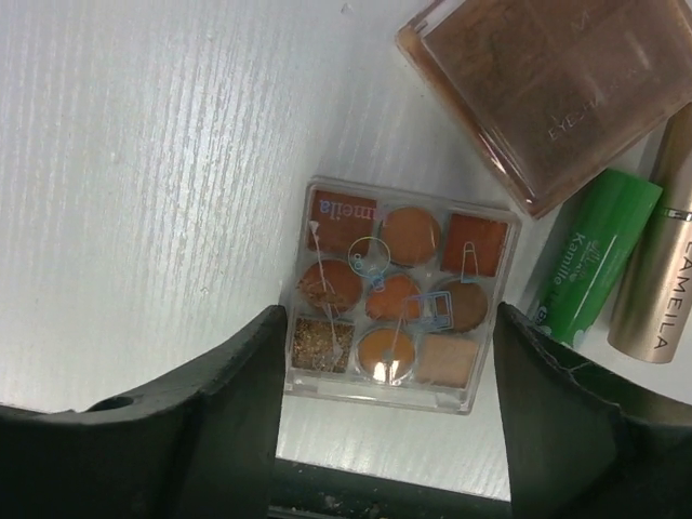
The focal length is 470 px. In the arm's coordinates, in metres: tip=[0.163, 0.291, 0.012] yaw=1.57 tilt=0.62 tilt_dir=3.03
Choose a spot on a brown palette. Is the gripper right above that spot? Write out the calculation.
Brown palette: at (403, 254)
Going straight down, the gripper lands at: (391, 313)
Gap right in the picture ≈ 0.004 m
Gap up in the picture ≈ 0.020 m
Picture right, in the arm's axes = (cos(yaw), sin(yaw)) = (cos(1.57), sin(1.57)) = (0.001, 1.000)
Picture up, in the arm's axes = (-sin(yaw), cos(yaw)) = (-1.000, 0.001)
Move = gap right × picture right + gap up × picture up = 0.004 × (0.001, 1.000) + 0.020 × (-1.000, 0.001) = (-0.020, 0.004) m
Goal = tip + move = (0.163, 0.291) + (-0.020, 0.004) = (0.143, 0.295) m
Distance to move = √((-0.020)² + 0.004²) = 0.02040 m
Lined up (within 0.02 m)? 0.02040 ≥ 0.02, so no
